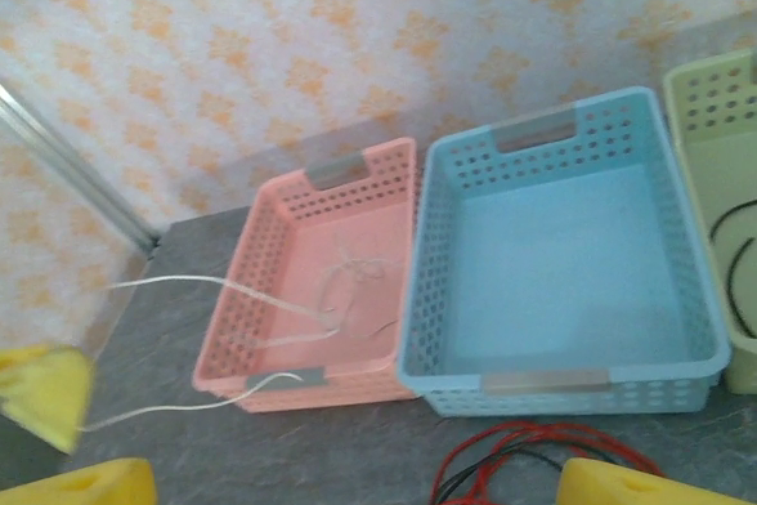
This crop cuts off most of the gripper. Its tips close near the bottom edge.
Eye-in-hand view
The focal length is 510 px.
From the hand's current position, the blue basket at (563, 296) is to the right.
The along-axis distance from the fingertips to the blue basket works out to 33 centimeters.
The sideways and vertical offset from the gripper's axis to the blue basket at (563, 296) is 18 centimeters to the right and 13 centimeters down.
